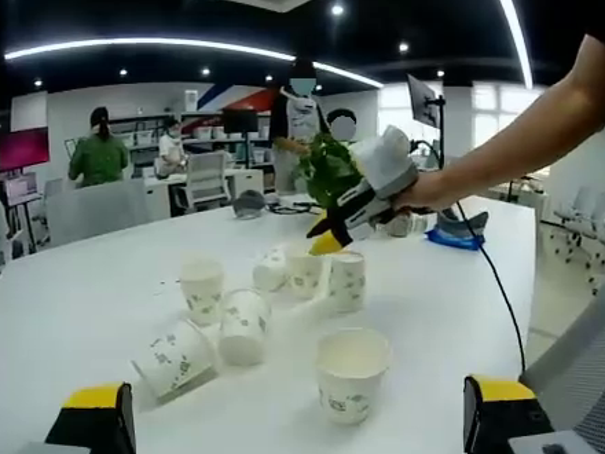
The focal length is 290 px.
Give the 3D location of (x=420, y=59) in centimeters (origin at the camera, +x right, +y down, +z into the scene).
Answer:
(217.6, -314.6, 444.6)

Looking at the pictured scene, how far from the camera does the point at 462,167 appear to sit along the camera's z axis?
0.32 m

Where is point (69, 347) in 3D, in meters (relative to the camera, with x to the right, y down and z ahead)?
(-0.369, 0.181, 0.318)

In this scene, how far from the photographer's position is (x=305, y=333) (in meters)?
0.41

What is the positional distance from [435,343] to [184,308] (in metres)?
0.41

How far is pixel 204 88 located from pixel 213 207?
3.88m

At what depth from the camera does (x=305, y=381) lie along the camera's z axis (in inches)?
12.12

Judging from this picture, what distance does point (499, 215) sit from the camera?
3.927 ft

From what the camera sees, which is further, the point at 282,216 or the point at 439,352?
the point at 282,216

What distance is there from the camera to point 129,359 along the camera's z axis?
0.32 metres

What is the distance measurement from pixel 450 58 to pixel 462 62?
0.24 meters

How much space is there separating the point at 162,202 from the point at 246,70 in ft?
14.31

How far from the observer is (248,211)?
41.95 inches

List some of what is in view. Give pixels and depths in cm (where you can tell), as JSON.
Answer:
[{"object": "potted plant", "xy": [325, 167], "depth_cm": 81.6}, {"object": "white table", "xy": [43, 318]}, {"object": "upright cup", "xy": [352, 373], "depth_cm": 21.7}, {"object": "mesh chair", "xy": [600, 359]}, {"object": "tipped cup", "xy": [173, 359], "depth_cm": 26.8}, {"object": "black cable", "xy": [510, 310]}]

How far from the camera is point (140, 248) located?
2.555 ft

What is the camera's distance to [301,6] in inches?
120.23

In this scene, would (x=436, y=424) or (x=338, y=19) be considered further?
(x=338, y=19)
